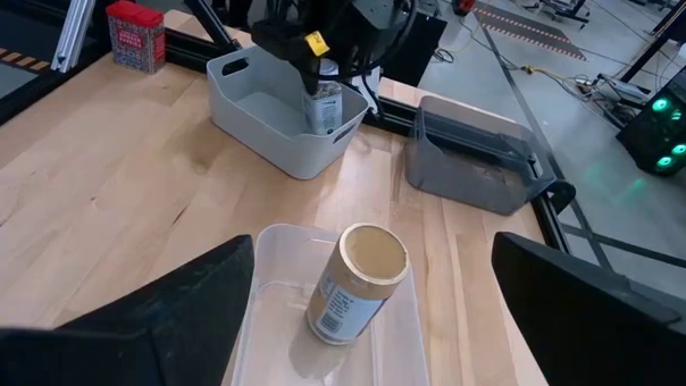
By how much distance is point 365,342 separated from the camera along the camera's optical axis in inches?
14.01

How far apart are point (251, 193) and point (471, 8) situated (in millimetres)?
5320

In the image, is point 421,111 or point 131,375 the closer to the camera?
point 131,375

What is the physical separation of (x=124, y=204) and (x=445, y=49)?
3.79 metres

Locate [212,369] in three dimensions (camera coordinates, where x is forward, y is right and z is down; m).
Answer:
(0.079, -0.028, 0.039)

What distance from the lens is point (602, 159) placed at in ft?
9.82

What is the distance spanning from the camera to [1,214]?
13.33 inches

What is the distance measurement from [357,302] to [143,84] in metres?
0.46

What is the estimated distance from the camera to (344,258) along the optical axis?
0.27 m

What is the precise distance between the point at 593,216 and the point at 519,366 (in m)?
2.41

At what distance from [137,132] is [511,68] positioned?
4.09 m

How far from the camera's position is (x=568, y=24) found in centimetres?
508.3

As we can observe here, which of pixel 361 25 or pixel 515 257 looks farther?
pixel 361 25

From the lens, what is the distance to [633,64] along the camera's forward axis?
4273mm

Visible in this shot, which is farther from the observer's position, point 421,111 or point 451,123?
point 451,123

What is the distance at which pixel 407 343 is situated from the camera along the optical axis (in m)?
0.37

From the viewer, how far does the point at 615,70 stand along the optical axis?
4.32 metres

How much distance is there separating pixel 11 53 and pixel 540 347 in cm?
68.6

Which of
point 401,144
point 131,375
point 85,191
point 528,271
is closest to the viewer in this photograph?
point 131,375

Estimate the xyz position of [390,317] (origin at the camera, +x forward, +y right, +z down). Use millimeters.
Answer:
(384, 49, 130)

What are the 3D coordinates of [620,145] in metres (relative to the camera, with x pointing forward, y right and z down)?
(3.314, 2.480, -0.420)

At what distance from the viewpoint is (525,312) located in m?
0.09

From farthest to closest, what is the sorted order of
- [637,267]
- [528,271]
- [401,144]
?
[637,267] > [401,144] > [528,271]
